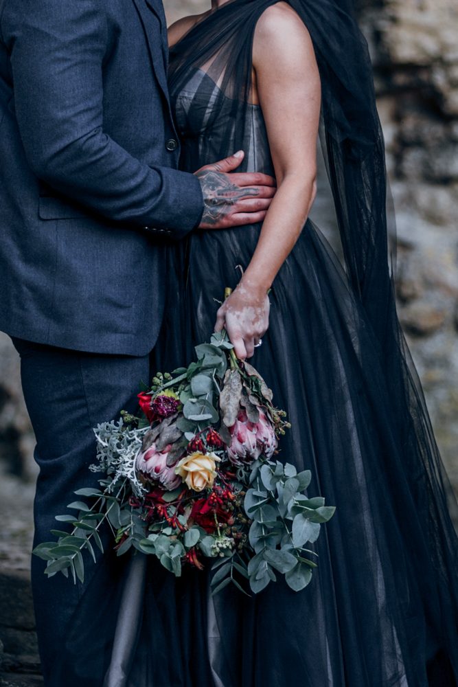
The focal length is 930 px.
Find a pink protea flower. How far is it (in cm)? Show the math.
Pixel: (243, 441)
Opposite edges: (243, 410), (243, 462)
Apparent span = 462 - 410 = 52 px
Real span ~ 10.7 cm
Depth = focal length * real span / apparent span = 930 * 10.7 / 52 = 191.4 cm
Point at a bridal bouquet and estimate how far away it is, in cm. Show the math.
Pixel: (200, 481)
Opposite edges: (58, 516), (309, 470)
Apparent span = sqrt((309 - 58)**2 + (516 - 470)**2) = 255 px
Real span ~ 53.4 cm
Depth = focal length * real span / apparent span = 930 * 53.4 / 255 = 194.8 cm
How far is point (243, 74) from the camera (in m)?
2.100
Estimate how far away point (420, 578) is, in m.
2.311
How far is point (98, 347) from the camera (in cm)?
203.2
